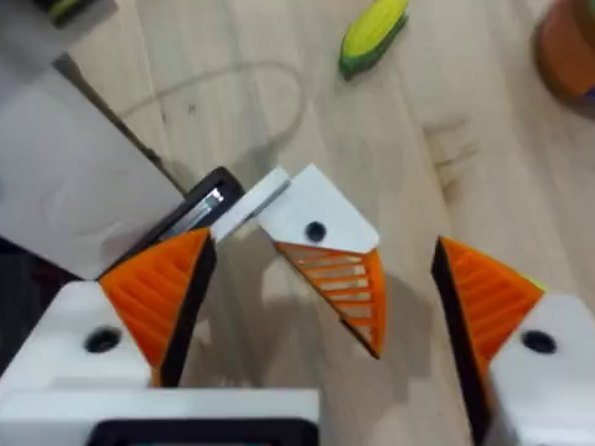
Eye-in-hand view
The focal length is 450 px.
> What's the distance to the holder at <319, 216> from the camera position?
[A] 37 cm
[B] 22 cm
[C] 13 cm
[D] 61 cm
[B]
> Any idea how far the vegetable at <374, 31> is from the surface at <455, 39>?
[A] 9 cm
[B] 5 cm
[A]
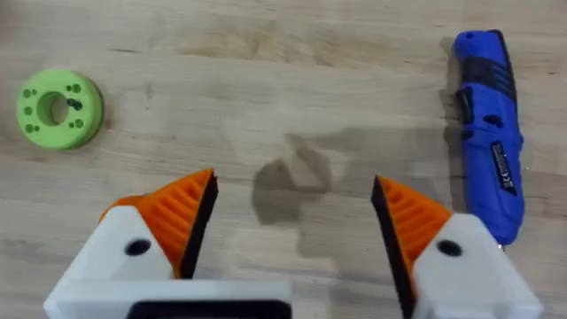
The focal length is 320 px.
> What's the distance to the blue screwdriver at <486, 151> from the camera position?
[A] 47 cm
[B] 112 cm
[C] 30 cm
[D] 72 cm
[C]
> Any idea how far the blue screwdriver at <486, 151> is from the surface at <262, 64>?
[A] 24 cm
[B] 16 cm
[A]
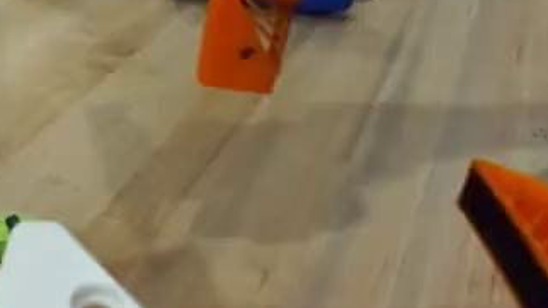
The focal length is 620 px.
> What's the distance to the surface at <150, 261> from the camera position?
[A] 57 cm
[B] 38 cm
[B]
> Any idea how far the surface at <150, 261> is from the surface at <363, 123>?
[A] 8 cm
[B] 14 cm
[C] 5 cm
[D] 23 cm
[D]
